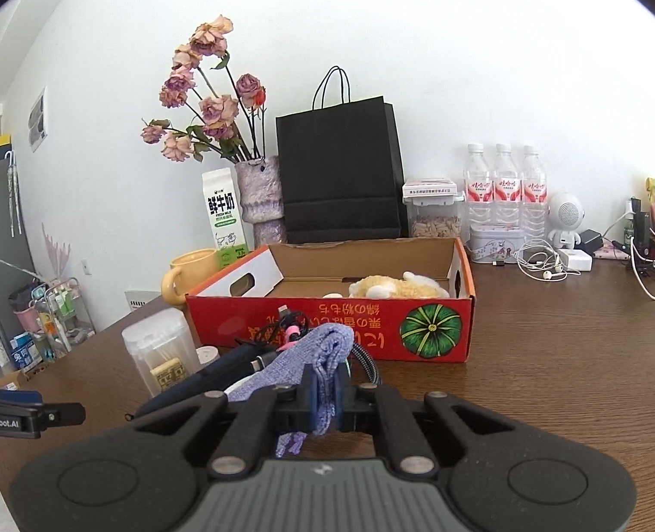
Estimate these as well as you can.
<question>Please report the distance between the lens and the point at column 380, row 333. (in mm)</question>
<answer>about 302mm</answer>
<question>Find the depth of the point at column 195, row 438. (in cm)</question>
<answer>about 6.1cm</answer>
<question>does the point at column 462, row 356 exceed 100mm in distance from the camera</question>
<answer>yes</answer>
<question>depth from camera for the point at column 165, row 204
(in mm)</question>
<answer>about 991mm</answer>
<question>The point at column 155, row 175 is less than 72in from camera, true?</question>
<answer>yes</answer>
